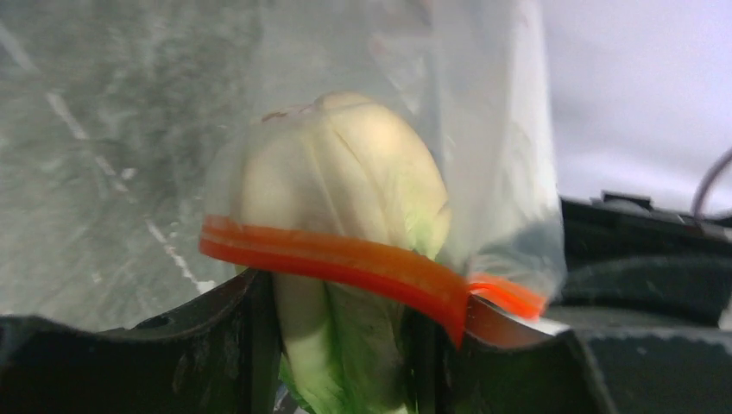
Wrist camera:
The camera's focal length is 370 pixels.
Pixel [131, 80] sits 9.7 in from the camera.
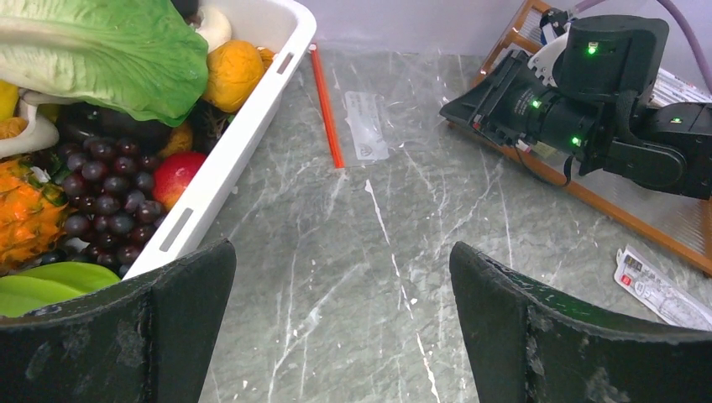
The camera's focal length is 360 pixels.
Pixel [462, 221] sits 20.2 in from the camera.
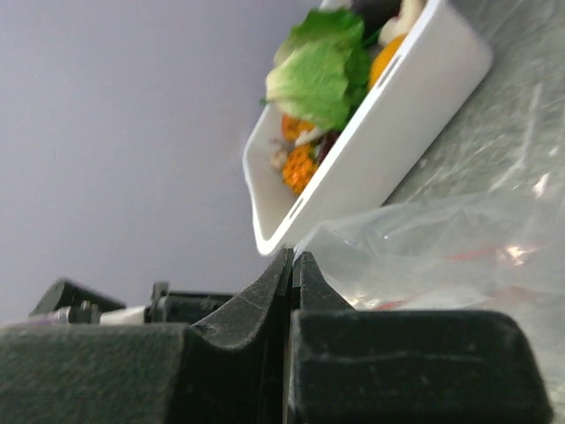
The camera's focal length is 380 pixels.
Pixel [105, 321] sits 12.1 in from the camera.
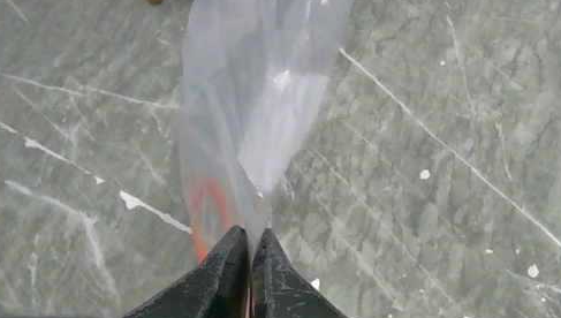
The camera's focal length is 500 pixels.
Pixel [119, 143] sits 16.6 in from the camera.
